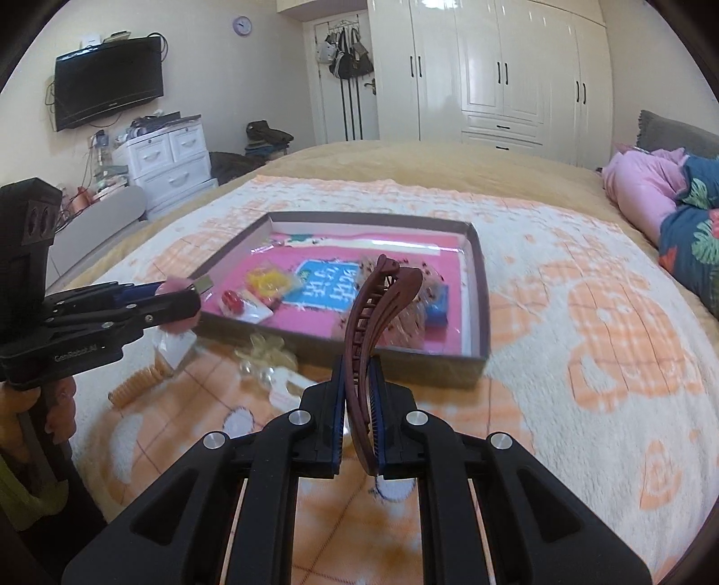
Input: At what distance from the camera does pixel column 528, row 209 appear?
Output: approx. 0.465 metres
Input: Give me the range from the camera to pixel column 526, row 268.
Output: approx. 0.294 metres
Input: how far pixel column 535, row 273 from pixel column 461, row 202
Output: approx. 0.241 metres
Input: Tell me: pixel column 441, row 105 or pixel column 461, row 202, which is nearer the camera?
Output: pixel column 461, row 202
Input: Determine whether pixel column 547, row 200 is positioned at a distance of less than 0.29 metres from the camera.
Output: no
